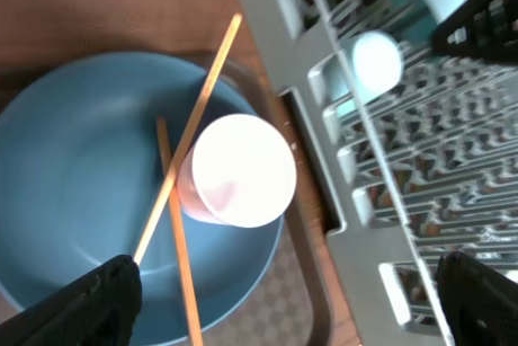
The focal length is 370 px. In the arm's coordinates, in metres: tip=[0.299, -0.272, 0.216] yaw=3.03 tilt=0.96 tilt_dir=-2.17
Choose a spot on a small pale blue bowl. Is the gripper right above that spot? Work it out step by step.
Small pale blue bowl: at (70, 176)
Going straight down, the gripper lands at: (119, 273)
Gap right in the picture ~ -0.043 m
Gap up in the picture ~ 0.067 m
Picture right, in the arm's axes = (cos(yaw), sin(yaw)) = (cos(3.03), sin(3.03)) = (-0.994, 0.111)
Picture up, in the arm's axes = (-sin(yaw), cos(yaw)) = (-0.111, -0.994)
Move = gap right * picture right + gap up * picture up = -0.043 * (-0.994, 0.111) + 0.067 * (-0.111, -0.994) = (0.035, -0.071) m
New position = tip + move = (0.299, -0.272) + (0.035, -0.071) = (0.334, -0.343) m
Distance to move = sqrt(0.035**2 + (-0.071)**2) = 0.079 m
Lined up (within 0.02 m)? 0.079 >= 0.02, so no
